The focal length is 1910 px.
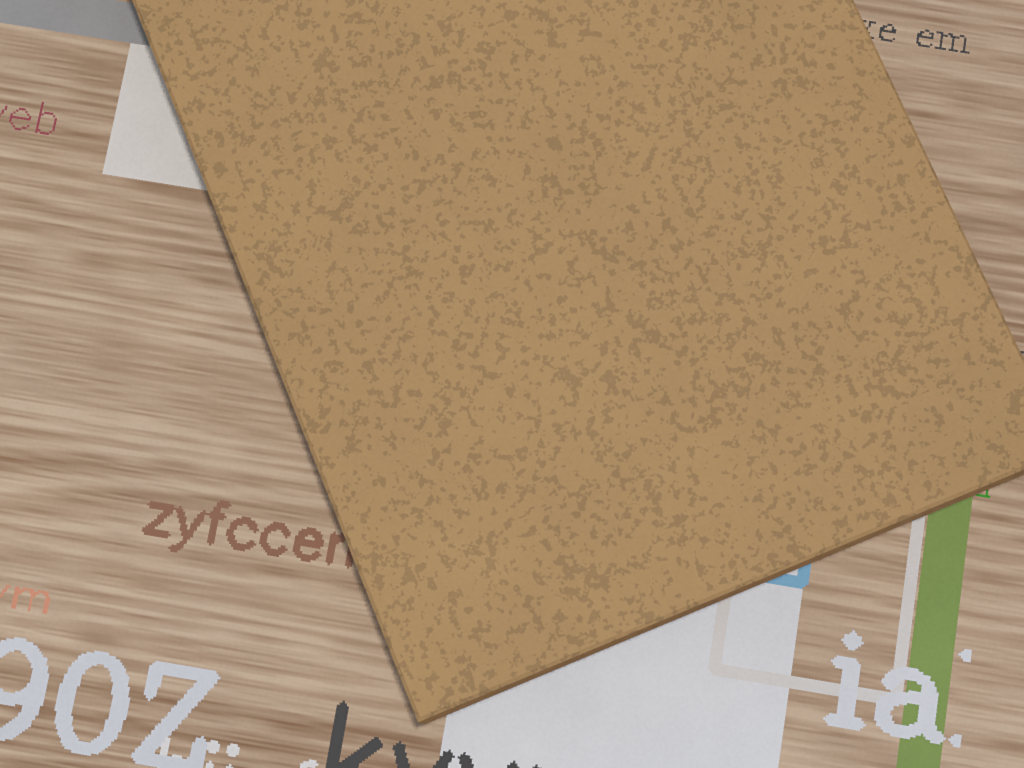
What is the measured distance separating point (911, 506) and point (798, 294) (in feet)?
0.166

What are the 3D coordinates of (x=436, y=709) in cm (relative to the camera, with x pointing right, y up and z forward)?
(-1.5, -6.6, 39.1)

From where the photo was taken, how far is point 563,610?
0.394 meters

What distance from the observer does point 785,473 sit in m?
0.399

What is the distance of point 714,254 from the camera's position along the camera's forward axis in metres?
0.409

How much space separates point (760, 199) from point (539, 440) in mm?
71

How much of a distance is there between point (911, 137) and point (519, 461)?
110 mm

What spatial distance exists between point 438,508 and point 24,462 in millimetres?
99

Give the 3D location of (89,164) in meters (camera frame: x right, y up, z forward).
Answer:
(-0.098, 0.051, 0.442)

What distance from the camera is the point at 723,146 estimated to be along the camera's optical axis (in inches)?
16.27

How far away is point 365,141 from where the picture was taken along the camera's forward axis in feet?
1.359

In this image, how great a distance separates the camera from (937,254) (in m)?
0.408

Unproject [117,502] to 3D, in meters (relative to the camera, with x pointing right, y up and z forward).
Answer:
(-0.088, -0.026, 0.427)

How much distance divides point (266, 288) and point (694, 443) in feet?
0.317

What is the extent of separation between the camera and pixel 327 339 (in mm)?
406

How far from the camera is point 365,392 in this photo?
0.404 meters

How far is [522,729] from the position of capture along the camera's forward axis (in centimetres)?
41.6

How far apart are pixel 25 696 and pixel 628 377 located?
14.9 centimetres
